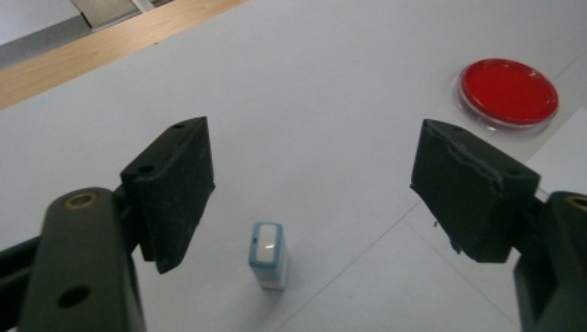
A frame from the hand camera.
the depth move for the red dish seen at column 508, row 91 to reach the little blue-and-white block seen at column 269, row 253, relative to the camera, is closer
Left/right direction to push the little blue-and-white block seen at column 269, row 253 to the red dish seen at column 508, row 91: right.
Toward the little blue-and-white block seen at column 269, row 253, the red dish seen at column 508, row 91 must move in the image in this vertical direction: down.
